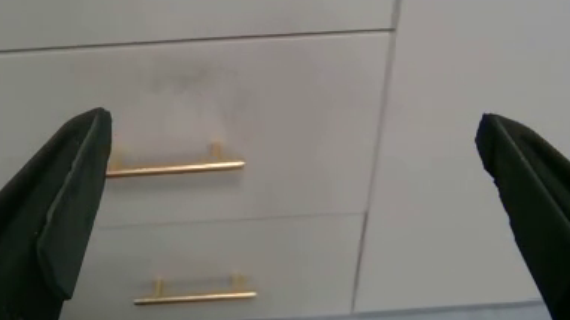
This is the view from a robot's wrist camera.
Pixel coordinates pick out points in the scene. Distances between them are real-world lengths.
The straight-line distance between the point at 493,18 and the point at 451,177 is 17.9 centimeters.
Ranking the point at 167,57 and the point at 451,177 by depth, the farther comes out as the point at 451,177.
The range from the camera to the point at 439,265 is 61.5 centimeters.
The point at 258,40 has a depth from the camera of 36.9 centimeters.
